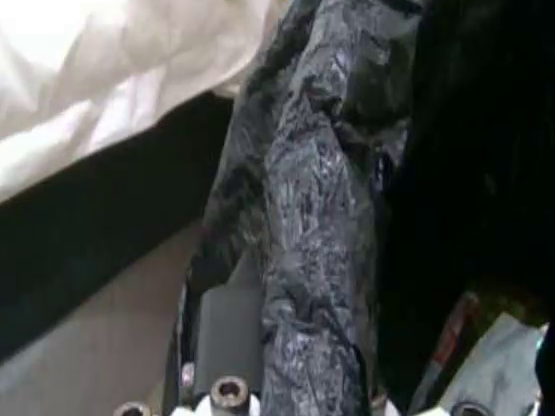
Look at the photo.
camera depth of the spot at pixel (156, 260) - 0.61m
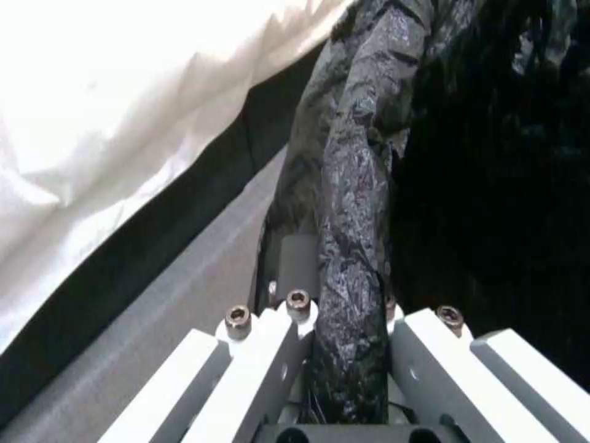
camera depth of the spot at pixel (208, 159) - 0.37m
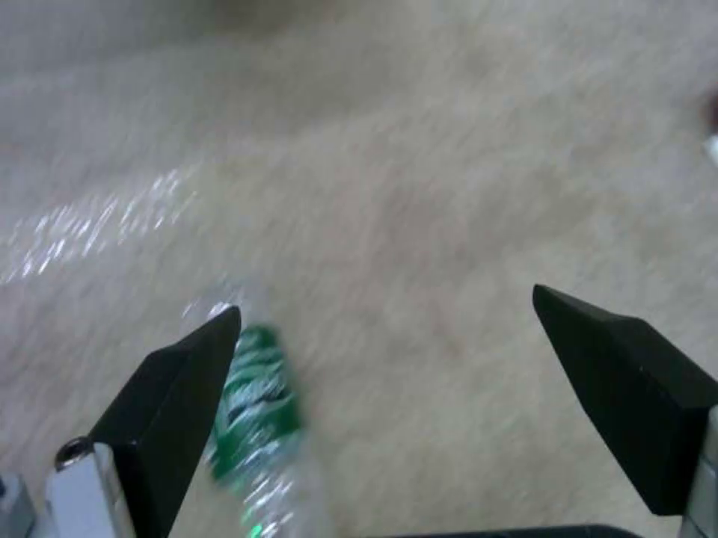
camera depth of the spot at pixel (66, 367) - 0.24m
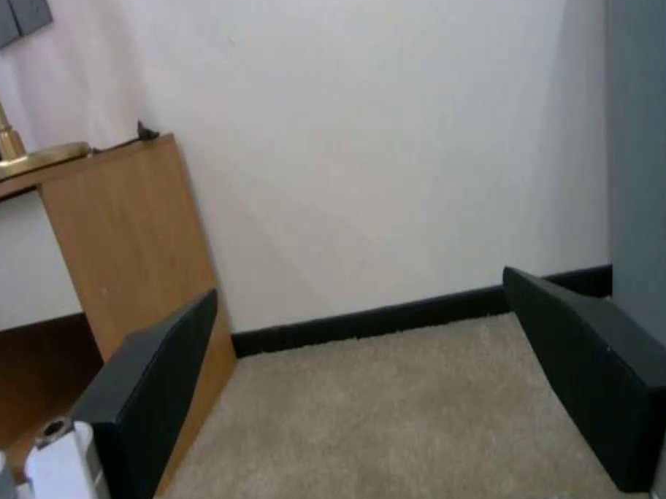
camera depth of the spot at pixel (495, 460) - 0.49m
